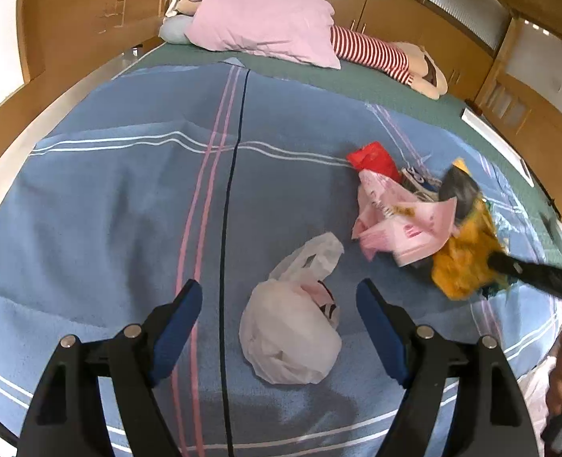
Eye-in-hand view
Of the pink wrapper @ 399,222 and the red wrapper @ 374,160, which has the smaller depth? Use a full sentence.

In the comparison between the pink wrapper @ 399,222 and the red wrapper @ 374,160, the closer to the camera is the pink wrapper.

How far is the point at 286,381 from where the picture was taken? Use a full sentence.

The depth of the point at 286,381 is 12.5 cm.

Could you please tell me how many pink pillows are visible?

There is one pink pillow.

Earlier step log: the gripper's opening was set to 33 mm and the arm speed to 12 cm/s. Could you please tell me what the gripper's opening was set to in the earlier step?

The gripper's opening was set to 33 mm.

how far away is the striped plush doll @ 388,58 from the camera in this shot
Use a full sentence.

The depth of the striped plush doll @ 388,58 is 77.1 cm.

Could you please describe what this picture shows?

A robot gripper is positioned over a bed with a blue striped cover, where a crumpled whitish plastic bag lies near its fingers and several colourful wrappers lie further back.

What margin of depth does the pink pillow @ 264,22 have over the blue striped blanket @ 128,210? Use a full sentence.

Behind the blue striped blanket @ 128,210, at a greater camera distance, sits the pink pillow @ 264,22, by 34.0 cm.

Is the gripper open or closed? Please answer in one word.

Open

